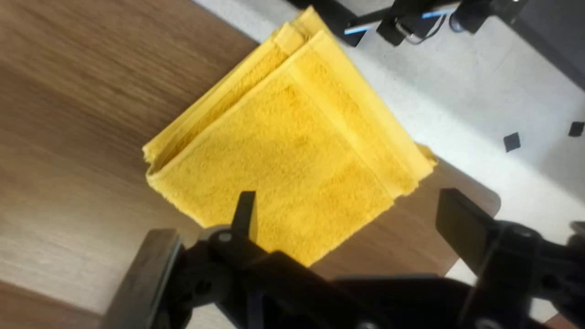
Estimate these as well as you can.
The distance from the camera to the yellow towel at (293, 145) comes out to 25.8 centimetres.
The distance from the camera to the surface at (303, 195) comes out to 27.3 centimetres.
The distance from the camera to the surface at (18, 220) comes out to 26.6 centimetres.
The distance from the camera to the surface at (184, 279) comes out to 10.8 centimetres.
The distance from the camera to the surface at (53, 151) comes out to 25.4 centimetres.
